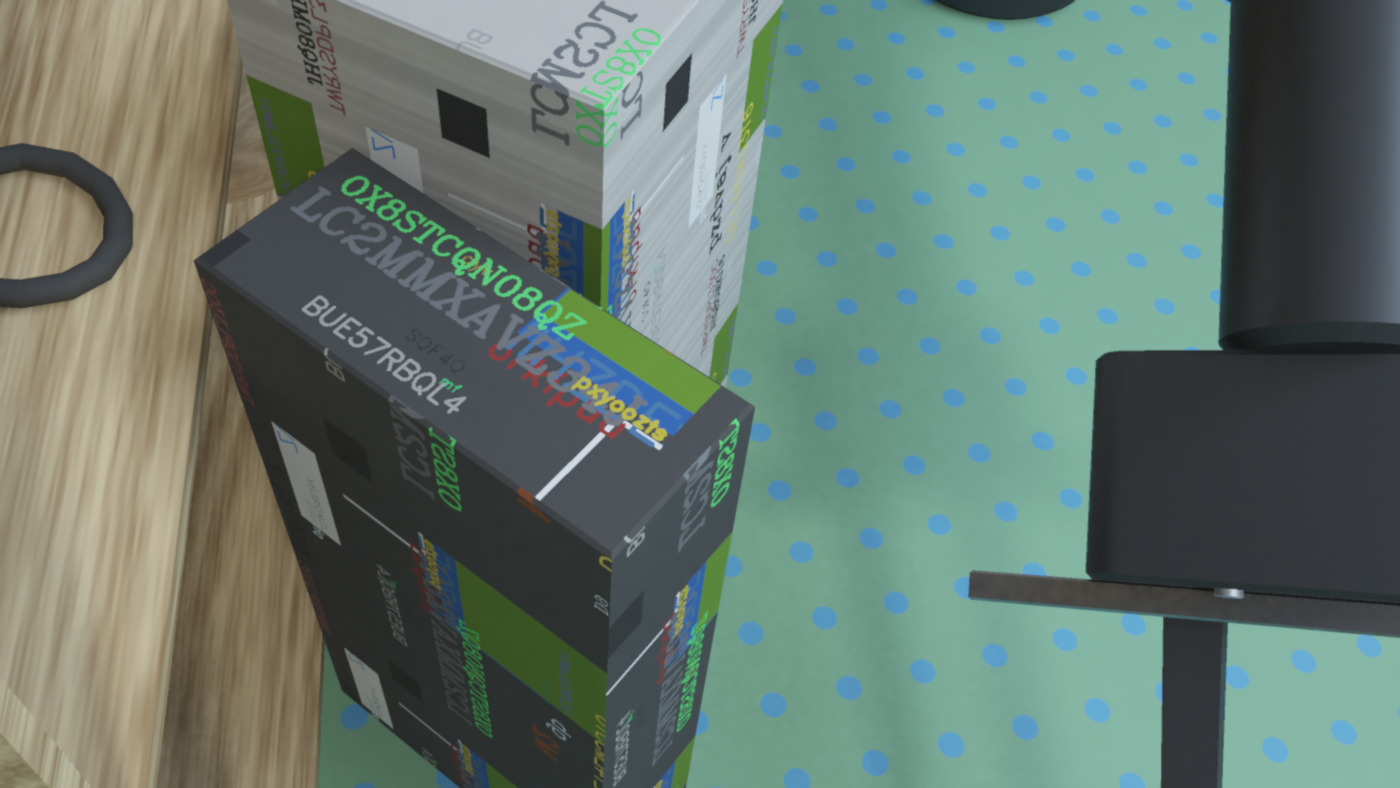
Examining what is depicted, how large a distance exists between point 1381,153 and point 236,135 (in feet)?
1.176

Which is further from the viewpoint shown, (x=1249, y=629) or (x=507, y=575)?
(x=1249, y=629)

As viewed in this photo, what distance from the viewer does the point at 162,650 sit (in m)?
0.217

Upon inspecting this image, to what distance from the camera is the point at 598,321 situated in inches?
8.94

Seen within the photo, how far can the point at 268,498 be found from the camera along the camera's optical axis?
1.324 ft

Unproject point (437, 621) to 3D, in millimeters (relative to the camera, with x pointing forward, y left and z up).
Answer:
(275, 55, -47)

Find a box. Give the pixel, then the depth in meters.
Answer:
(482,485), 0.213 meters

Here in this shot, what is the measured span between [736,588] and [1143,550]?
0.174 metres

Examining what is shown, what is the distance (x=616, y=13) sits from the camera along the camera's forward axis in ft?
0.731

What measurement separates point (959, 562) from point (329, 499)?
0.217 metres

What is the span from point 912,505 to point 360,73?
0.250 metres

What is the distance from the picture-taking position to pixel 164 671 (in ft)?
0.713

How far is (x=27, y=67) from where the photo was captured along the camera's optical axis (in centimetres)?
29.7

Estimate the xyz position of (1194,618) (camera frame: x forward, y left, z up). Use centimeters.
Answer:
(24.7, -9.2, -4.2)

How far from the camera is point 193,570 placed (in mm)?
387

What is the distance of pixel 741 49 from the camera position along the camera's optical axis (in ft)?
0.855

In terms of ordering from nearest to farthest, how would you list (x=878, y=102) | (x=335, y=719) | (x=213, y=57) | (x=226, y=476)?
(x=213, y=57) → (x=335, y=719) → (x=226, y=476) → (x=878, y=102)

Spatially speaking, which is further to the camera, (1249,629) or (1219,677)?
(1249,629)
